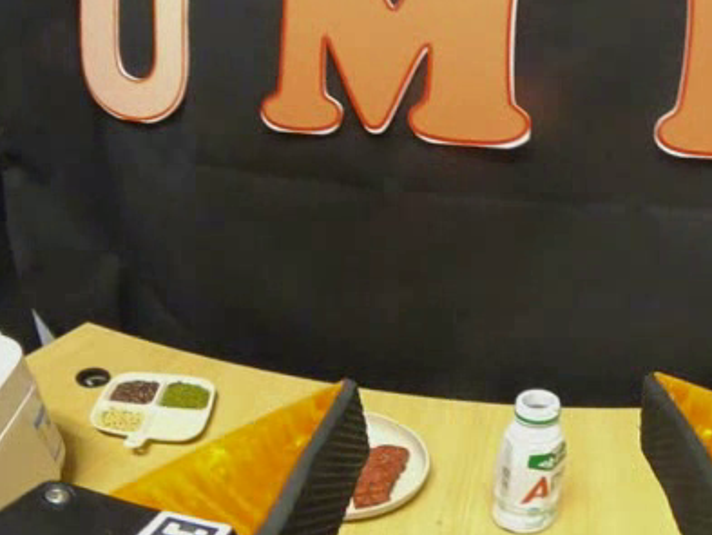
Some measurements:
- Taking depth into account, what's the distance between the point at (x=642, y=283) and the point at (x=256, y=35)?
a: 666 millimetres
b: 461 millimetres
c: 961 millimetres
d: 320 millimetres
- a
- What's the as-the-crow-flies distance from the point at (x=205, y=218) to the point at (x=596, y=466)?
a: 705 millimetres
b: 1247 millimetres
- a
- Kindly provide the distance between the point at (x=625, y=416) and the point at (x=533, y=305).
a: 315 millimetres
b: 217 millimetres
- b
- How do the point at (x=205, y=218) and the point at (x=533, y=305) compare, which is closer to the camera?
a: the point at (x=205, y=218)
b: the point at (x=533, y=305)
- b
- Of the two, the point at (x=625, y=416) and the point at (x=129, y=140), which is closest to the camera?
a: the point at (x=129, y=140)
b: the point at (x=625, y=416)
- b
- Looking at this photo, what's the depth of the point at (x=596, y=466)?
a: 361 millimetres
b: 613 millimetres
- b
